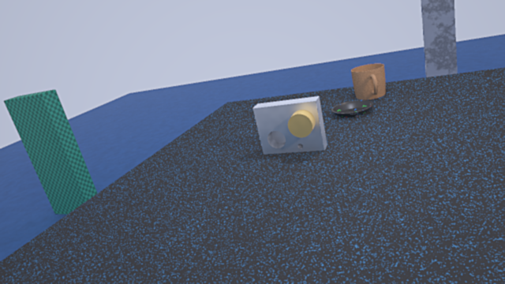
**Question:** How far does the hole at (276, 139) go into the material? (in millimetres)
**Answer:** roughly 28 millimeters

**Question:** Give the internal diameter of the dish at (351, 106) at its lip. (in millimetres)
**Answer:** roughly 93 millimeters

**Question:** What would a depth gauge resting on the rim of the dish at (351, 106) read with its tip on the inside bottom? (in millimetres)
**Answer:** roughly 15 millimeters

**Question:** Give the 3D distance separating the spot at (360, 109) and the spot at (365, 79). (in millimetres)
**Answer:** roughly 101 millimeters

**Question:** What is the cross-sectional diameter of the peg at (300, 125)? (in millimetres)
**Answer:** roughly 49 millimeters

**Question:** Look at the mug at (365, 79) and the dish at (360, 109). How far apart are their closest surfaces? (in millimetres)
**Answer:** roughly 39 millimeters

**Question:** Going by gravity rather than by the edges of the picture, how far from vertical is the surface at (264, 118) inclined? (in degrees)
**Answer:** roughly 0 degrees

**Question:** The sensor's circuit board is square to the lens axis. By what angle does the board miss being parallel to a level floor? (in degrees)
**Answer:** roughly 71 degrees

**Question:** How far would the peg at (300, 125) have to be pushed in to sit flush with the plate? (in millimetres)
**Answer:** roughly 27 millimeters

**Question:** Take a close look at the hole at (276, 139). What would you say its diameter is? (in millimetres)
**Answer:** roughly 40 millimeters

